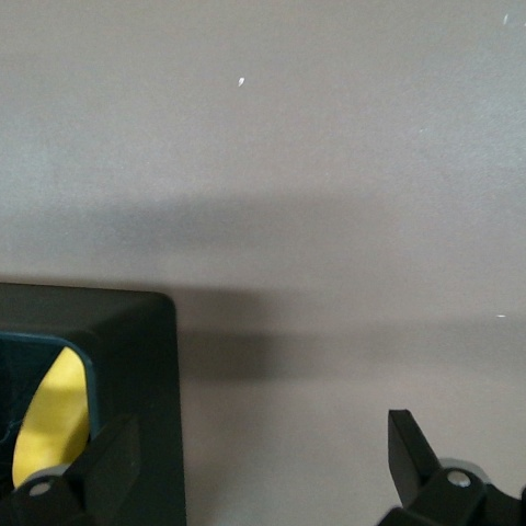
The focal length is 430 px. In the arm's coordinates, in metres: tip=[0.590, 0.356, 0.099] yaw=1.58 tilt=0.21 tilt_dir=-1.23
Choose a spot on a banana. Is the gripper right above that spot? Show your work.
Banana: pixel (54, 422)
Spot straight below the gripper: (305, 331)
Offset right in the image ≈ -0.119 m
Offset up in the image ≈ -0.031 m
Image right, in the arm's axes = (cos(yaw), sin(yaw)) = (cos(1.58), sin(1.58)) = (-0.009, 1.000)
Image up, in the arm's axes = (-sin(yaw), cos(yaw)) = (-1.000, -0.009)
Move = offset right × image right + offset up × image up = -0.119 × (-0.009, 1.000) + (-0.031) × (-1.000, -0.009) = (0.032, -0.119) m
Goal = tip + move = (0.590, 0.356) + (0.032, -0.119) = (0.622, 0.237) m
Length of the move = √(0.032² + (-0.119)²) = 0.123 m
Lined up (within 0.02 m)? 0.123 ≥ 0.02, so no
